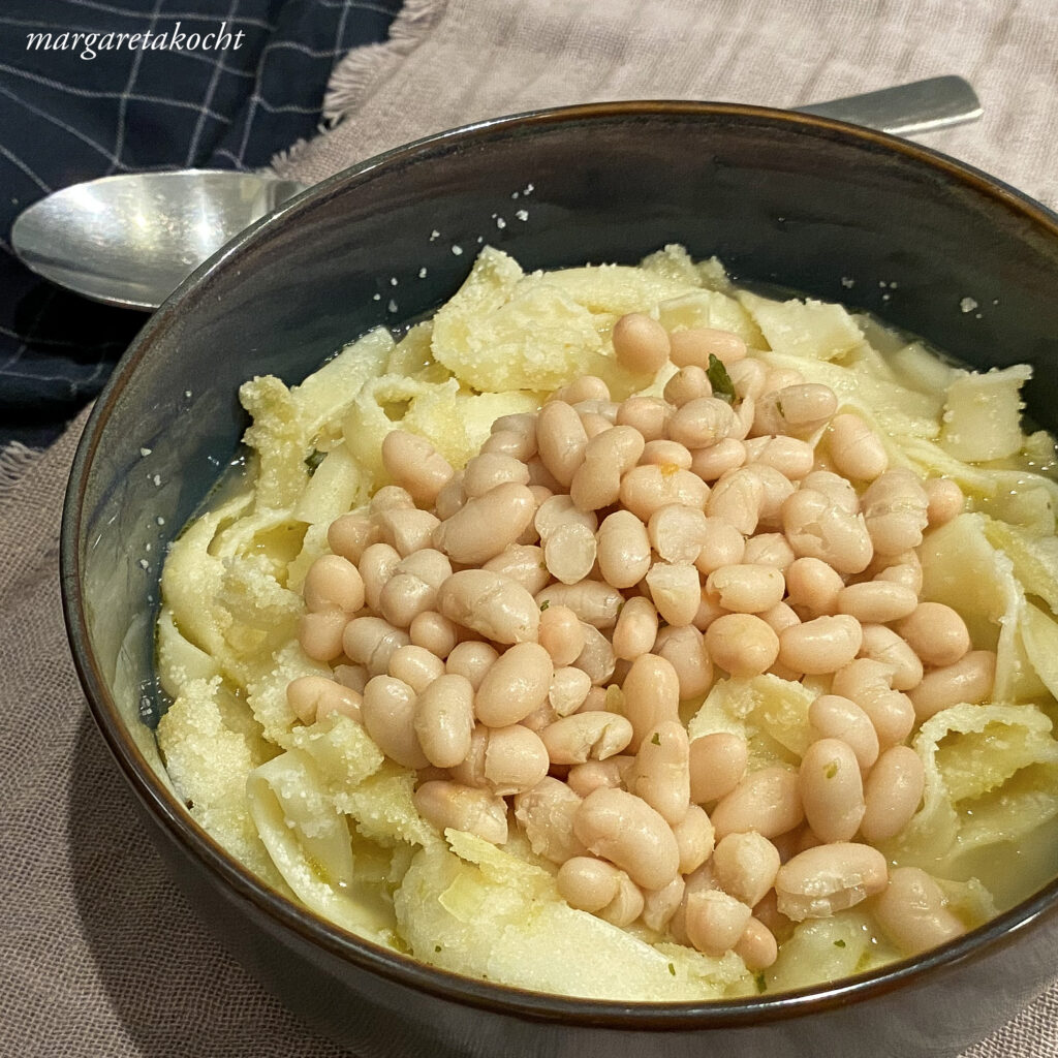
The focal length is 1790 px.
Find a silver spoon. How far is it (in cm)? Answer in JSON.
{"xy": [211, 210], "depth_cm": 38.3}
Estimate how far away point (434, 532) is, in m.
0.285
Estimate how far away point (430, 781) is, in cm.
26.4
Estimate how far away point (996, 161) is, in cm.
38.3
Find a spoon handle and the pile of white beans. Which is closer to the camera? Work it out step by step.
Spoon handle: at (906, 105), depth ≈ 35.9 cm
Pile of white beans: at (643, 626), depth ≈ 27.0 cm
Compare the depths: 27.0 < 35.9
Closer: pile of white beans
